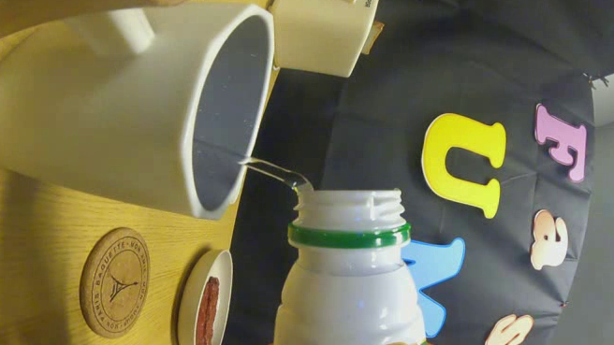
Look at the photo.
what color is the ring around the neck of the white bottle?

green

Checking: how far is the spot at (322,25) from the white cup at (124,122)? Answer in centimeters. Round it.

43

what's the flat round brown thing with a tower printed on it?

it looks like a round coaster with an eiffel tower design.

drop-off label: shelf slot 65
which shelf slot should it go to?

slot 65

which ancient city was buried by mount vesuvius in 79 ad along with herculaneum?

pompeii

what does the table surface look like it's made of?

wood

